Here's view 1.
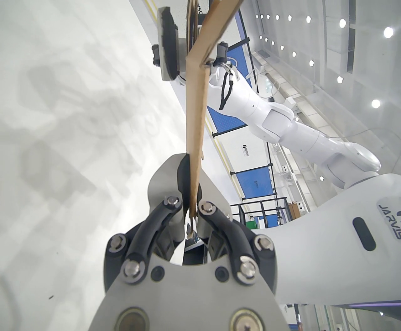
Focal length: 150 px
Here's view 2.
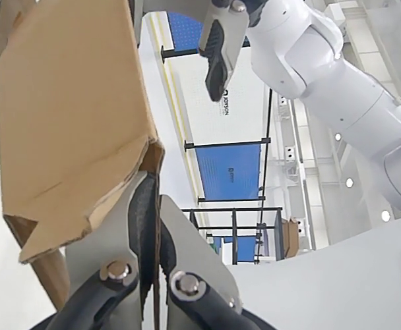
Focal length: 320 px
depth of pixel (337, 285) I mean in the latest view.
0.42 metres.
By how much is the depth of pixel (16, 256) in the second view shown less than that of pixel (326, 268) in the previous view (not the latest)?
0.04 metres.
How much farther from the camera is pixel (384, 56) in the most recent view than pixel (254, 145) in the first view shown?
1.95 metres.
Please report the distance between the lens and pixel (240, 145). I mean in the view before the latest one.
3.54 metres.
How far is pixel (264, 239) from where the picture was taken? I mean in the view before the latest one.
0.07 metres.
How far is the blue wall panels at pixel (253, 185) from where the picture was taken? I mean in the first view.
3.95 metres.
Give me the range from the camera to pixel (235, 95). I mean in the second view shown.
3.66 metres.
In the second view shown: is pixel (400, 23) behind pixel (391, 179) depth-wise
Yes.
